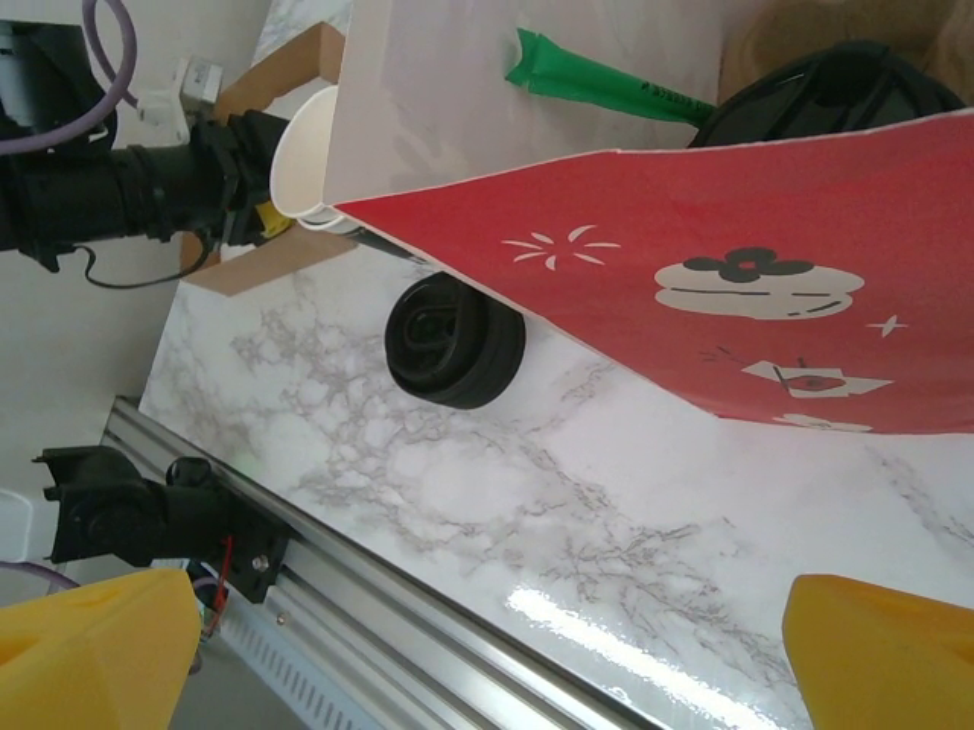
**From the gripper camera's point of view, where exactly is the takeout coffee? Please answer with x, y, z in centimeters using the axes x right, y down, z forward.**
(-11.7, -13.7, 38.4)

